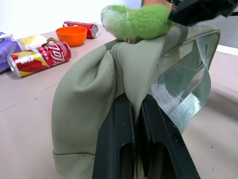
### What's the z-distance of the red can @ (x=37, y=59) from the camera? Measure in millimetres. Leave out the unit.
343

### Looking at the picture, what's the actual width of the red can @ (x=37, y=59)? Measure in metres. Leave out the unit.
0.055

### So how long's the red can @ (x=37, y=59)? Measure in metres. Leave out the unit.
0.146

